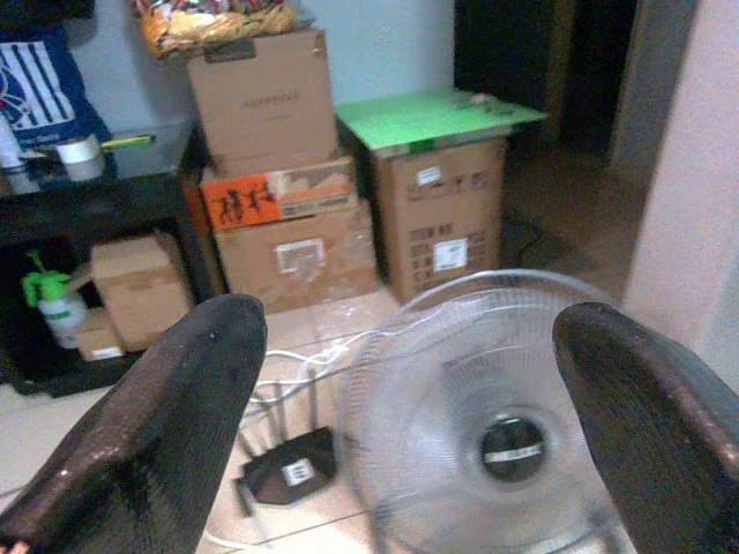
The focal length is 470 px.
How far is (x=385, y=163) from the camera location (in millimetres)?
1160

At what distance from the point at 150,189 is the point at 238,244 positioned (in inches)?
12.14

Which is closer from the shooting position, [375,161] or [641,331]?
[641,331]

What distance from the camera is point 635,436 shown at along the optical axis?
7.4cm

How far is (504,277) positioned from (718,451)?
1.721ft

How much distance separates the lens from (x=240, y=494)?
898 millimetres

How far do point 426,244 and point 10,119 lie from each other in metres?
1.016

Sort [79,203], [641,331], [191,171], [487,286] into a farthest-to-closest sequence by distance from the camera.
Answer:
[191,171] → [79,203] → [487,286] → [641,331]

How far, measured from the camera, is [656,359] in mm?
72

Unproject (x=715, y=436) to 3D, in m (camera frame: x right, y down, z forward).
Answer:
(0.043, 0.021, 0.060)

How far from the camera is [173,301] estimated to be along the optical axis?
1120 mm

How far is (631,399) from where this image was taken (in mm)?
74

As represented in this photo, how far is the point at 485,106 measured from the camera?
1.214 meters

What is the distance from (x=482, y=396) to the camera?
0.576 metres

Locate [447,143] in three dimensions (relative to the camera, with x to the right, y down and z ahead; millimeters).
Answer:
(166, -302, 1093)

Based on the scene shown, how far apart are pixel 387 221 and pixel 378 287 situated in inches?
9.19

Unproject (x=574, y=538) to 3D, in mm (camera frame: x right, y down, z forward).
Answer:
(233, 311, 549)

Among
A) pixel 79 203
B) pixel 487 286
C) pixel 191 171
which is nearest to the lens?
pixel 487 286

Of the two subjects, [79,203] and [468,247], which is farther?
[468,247]

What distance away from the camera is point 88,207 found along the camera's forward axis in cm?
96.6

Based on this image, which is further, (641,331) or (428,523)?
(428,523)

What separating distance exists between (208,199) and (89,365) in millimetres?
501

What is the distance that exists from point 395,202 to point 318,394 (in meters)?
0.494
